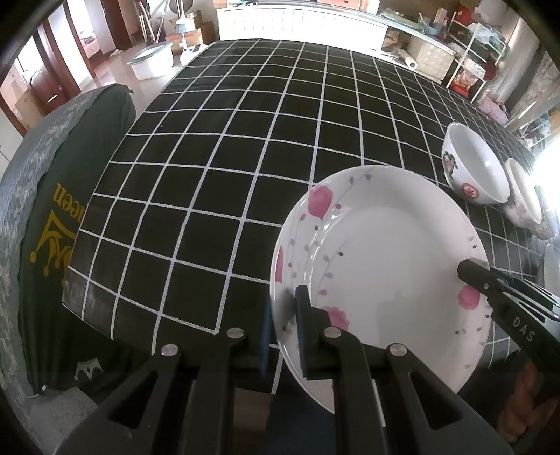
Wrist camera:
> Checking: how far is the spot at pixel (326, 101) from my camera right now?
around 237mm
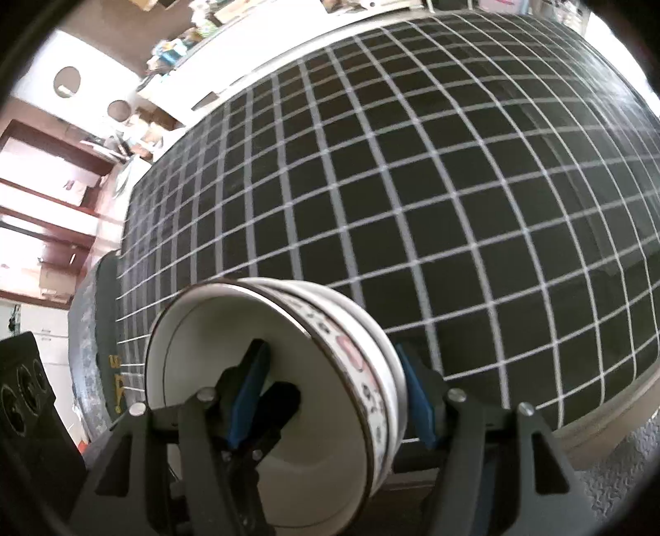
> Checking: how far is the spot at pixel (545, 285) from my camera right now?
around 148mm
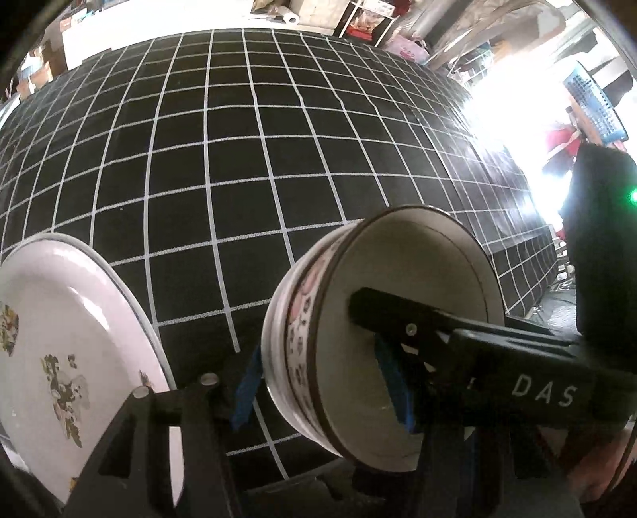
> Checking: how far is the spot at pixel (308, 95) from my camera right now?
around 232mm
